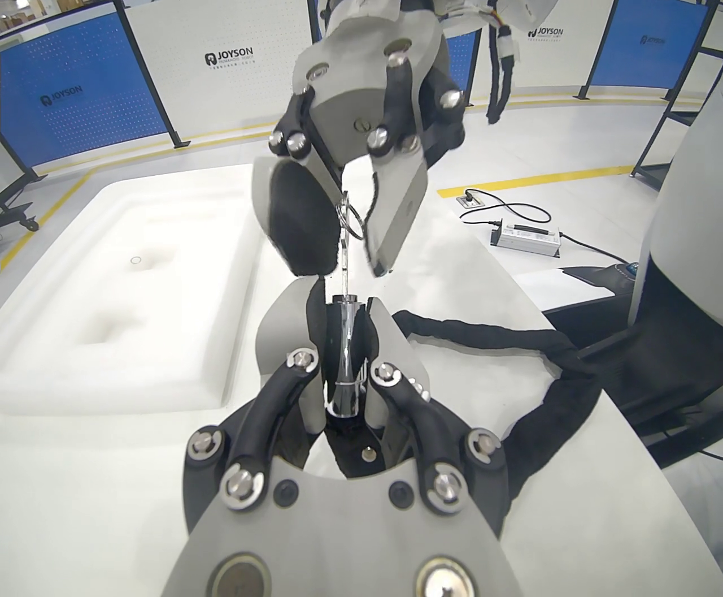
whether the surface at [226, 90] is farther from the viewer than the surface at [156, 474]
Yes.
Range to the surface at [56, 431]?
Depth: 19.4 cm.
Depth order question: does the surface at [285, 134] come after the surface at [639, 381] going away from the camera?
No.
Give me the depth of the surface at [404, 422].
I'd estimate 7.4 cm.
Could you estimate how far the surface at [549, 386] is from the camera?
It's about 20.0 cm away.
From the surface at [285, 134], how far is the surface at [56, 431]?
Best guess: 27.9 cm.
Work out how far the surface at [404, 422] is from the surface at [549, 386].
I get 19.0 cm.
